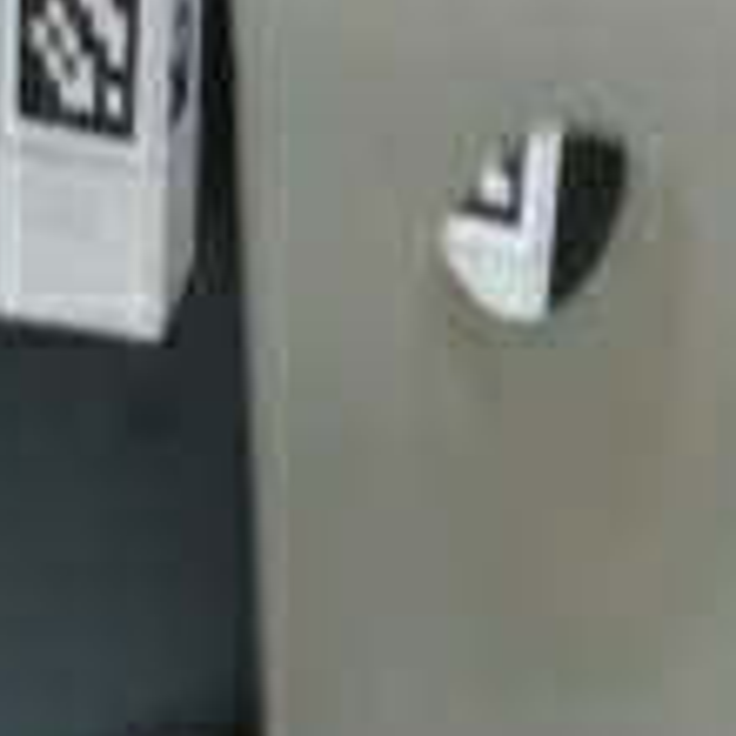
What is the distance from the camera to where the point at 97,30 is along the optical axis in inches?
7.16

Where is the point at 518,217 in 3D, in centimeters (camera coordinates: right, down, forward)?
(2.6, -1.5, 18.1)

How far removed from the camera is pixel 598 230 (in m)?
0.21

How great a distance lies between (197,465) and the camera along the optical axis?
0.23 metres

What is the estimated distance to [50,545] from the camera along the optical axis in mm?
235

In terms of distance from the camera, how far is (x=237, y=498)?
22.8 centimetres

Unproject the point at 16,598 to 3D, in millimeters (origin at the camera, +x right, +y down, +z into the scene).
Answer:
(-75, 28, 238)

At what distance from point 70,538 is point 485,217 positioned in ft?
0.34

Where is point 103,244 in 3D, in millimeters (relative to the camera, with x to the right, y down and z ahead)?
(-46, -12, 188)

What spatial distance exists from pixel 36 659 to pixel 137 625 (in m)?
0.02

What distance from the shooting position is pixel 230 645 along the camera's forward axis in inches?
9.24

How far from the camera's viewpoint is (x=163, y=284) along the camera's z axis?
0.624 feet

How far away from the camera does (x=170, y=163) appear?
19.1 centimetres

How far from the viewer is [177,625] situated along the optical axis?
0.771 ft
